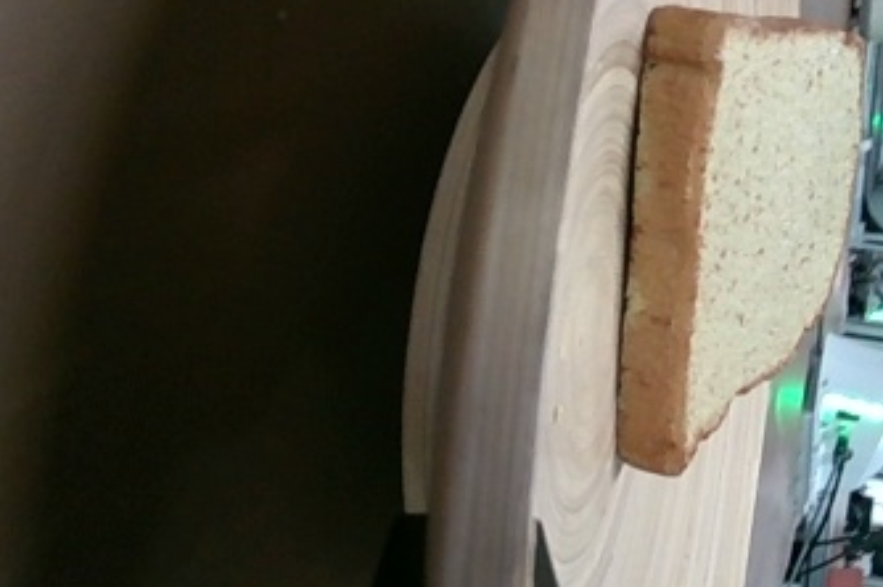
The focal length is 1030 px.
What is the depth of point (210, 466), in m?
0.137
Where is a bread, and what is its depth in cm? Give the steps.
Location: (749, 130)
Edges: (724, 416), (758, 20)
Apparent size = sqrt((758 - 724)^2 + (416 - 20)^2) = 397 px
Actual size ≈ 10.5 cm
Distance from the camera = focal length * actual size / apparent size = 1030 * 10.5 / 397 = 27.2 cm
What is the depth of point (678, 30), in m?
0.234
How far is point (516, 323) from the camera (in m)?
0.107
